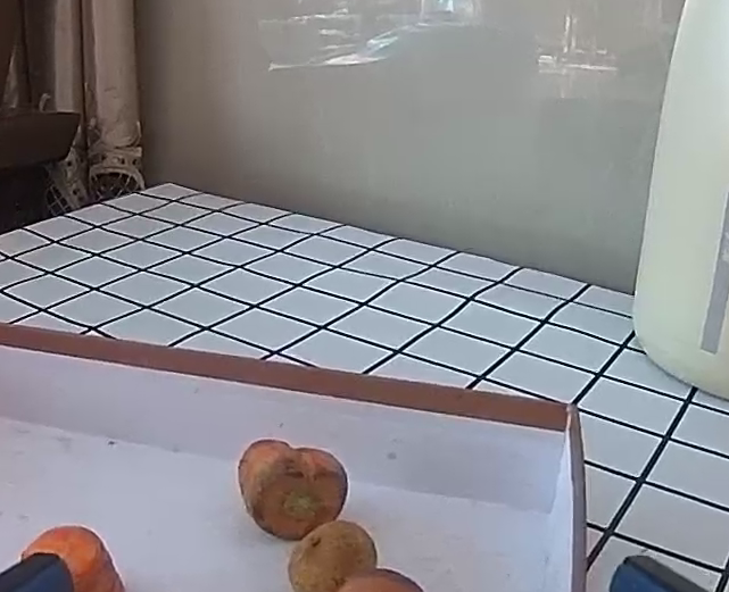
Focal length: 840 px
- Pixel (34,71) or pixel (292,472), farther from camera? Answer in JSON.
- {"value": "pixel (34,71)"}
- What distance is there between pixel (34,71) and pixel (215,94) (cm)? Answer in JSON.
- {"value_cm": 18.2}
- What's the range from the camera to pixel (396,363) (cm)? Answer in JSON.
- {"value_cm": 42.1}
- Please tell me the depth of pixel (215,94) as seen from the camera. (Unit: cm) Answer in JSON.
- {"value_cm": 71.3}
